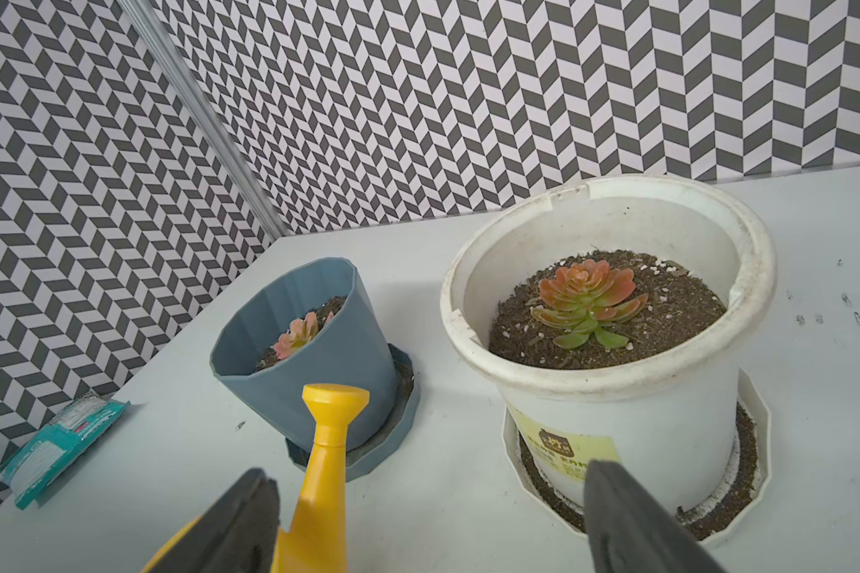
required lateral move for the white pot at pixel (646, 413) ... right
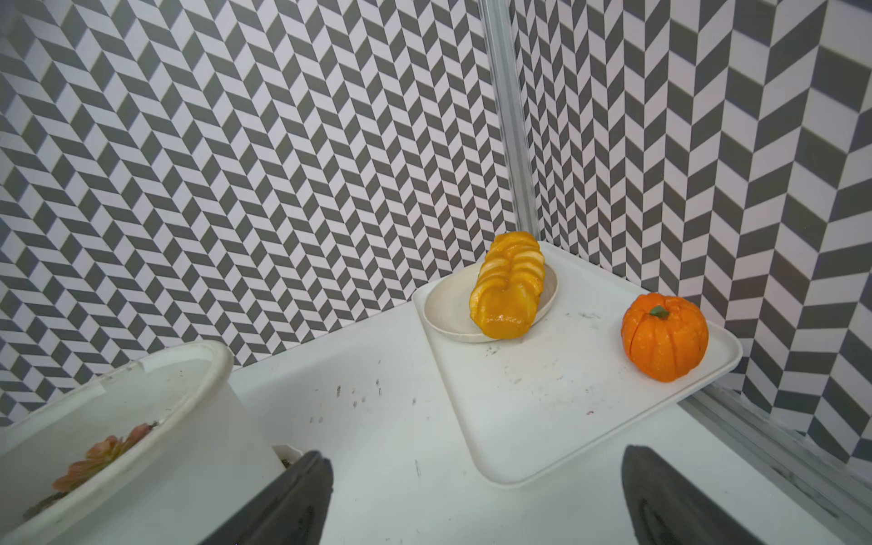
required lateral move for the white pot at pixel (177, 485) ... left
